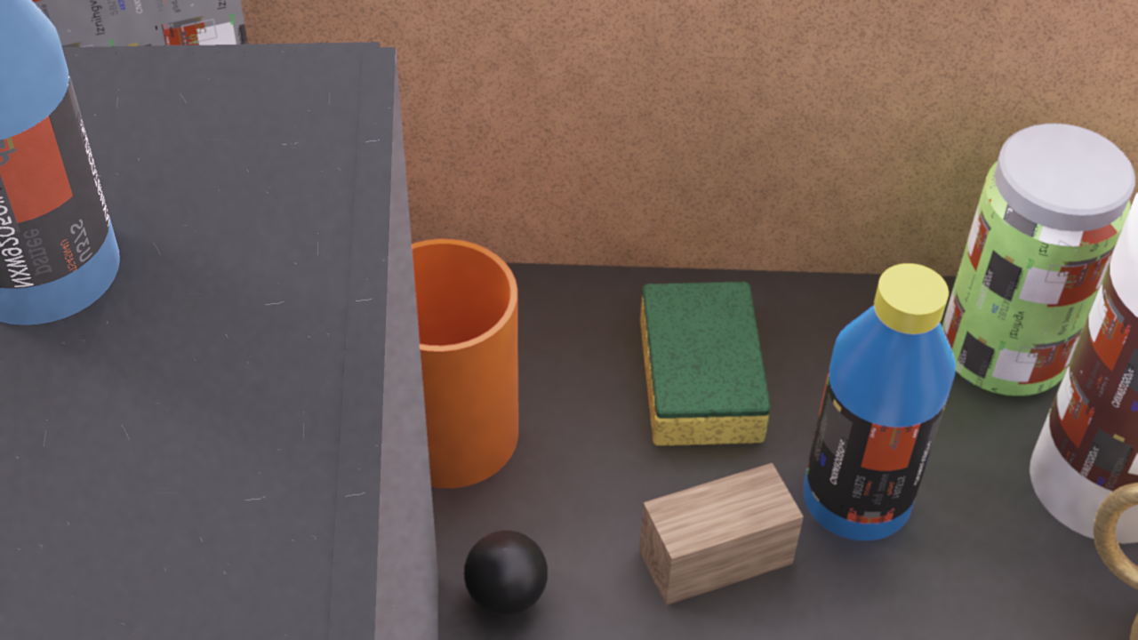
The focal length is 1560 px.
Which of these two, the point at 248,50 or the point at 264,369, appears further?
the point at 248,50

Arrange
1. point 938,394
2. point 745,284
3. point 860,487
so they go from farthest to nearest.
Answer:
point 745,284, point 860,487, point 938,394

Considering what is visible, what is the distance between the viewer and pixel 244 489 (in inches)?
15.70

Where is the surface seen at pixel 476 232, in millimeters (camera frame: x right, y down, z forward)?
(-52, -50, 883)

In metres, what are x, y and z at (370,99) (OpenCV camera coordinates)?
(-0.064, -0.071, 0.500)

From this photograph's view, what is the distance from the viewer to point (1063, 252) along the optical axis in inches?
29.61

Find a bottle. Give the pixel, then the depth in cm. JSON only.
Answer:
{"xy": [881, 408], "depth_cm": 70.1}

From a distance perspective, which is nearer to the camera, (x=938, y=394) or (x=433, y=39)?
(x=938, y=394)

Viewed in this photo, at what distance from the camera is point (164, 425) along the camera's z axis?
412 mm

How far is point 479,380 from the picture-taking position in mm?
738

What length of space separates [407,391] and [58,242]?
0.15m

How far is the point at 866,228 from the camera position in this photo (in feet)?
2.87

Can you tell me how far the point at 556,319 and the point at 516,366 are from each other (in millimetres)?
108

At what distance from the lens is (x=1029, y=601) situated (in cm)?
75.6

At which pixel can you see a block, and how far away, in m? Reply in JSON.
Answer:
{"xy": [719, 533], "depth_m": 0.730}

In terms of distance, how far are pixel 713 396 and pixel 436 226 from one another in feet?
0.63

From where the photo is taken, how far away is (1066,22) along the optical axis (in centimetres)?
76.4

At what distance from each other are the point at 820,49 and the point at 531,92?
149 mm

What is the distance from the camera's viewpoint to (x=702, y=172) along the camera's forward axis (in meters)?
0.84
